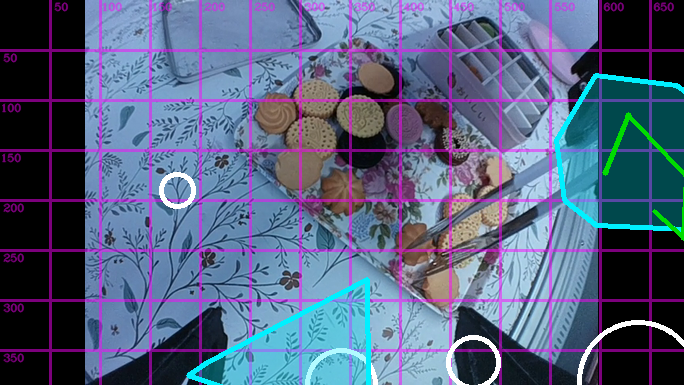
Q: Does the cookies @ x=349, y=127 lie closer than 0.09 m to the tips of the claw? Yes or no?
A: no
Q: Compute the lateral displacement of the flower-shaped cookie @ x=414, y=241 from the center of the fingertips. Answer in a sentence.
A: I need to move sideways to line up with the flower-shaped cookie @ x=414, y=241, and the move is 0.067 m right.
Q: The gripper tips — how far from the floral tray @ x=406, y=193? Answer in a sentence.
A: The straight-line distance between the gripper tips and the floral tray @ x=406, y=193 is 0.195 m.
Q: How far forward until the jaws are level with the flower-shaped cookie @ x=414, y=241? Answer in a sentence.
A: The gripper's remaining advance to be level with the flower-shaped cookie @ x=414, y=241 is 0.132 m.
